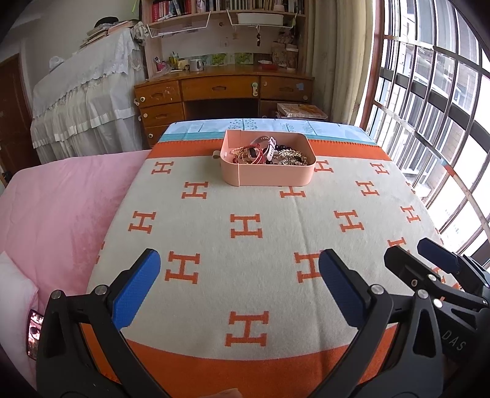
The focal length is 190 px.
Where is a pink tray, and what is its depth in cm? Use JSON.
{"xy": [235, 174], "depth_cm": 32.4}
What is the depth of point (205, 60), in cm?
130.9
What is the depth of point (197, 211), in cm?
30.2
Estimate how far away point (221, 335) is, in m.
0.167
